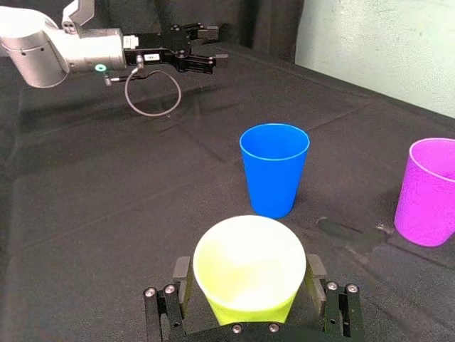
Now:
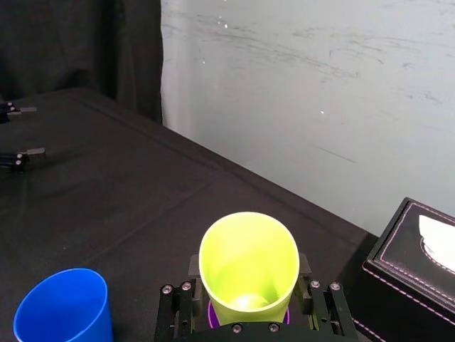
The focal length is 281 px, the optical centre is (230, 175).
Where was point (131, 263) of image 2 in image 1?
hidden
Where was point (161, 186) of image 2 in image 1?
[311, 107]
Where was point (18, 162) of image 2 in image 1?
[210, 62]
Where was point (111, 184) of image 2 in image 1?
[266, 104]
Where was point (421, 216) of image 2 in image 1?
out of view
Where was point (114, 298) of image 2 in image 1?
hidden
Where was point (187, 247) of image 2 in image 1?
[346, 150]
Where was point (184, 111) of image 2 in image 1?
[312, 68]
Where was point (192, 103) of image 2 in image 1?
[322, 59]
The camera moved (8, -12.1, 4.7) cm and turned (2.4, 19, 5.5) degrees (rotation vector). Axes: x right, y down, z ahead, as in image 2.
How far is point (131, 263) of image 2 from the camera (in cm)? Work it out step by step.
Match in image 1: hidden, so can't triangulate
Depth by eye ≈ 34.2 cm
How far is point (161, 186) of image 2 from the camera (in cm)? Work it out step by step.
Match in image 1: (311, 107)
Lens distortion: small
Corrected for the turn = (311, 107) rotated by (-2.4, -19, -5.5) degrees = (210, 119)
Shift in y = 119 - 186 = -67 px
Pixels from centre = 119 - 175 = -56 px
Depth = (focal length * move down - pixels from centre * move ahead) / shift = (281 * (-12.1) - (-56) * 4.7) / (-67) = (-3400.1 - (-263.2)) / (-67) = -3136.9 / (-67) = 46.8 cm
